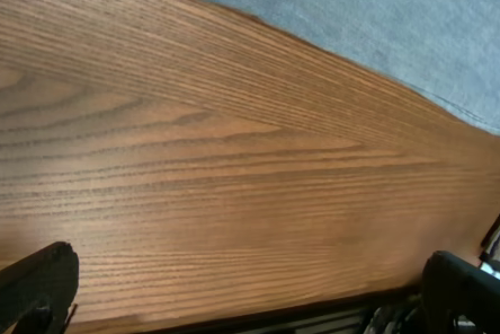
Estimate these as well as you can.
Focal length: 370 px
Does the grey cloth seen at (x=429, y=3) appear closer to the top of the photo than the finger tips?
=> Yes.
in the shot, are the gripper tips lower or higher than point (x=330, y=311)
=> Higher.
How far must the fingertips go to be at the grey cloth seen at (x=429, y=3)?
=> About 316mm.
